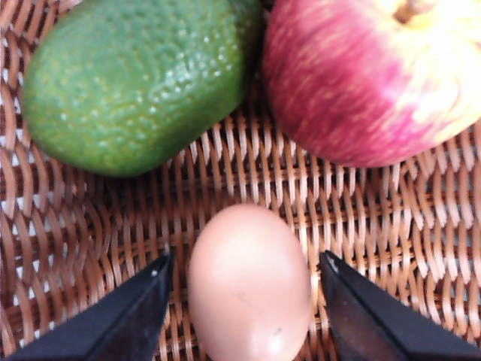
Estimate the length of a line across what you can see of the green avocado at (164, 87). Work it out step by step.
Real span ≈ 6.5 cm
Edge pixels: (22, 87), (246, 87)
Apparent span = 246 − 22 = 224 px
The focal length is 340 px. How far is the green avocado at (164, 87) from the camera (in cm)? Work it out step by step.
Distance = focal length × real span / apparent span = 340 × 6.5 / 224 = 9.9 cm
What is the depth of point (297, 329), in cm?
11.3
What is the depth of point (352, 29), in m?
0.08
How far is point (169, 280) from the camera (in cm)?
11.6
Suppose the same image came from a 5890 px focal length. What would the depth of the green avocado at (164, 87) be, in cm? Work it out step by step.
Distance = focal length × real span / apparent span = 5890 × 6.5 / 224 = 170.9 cm
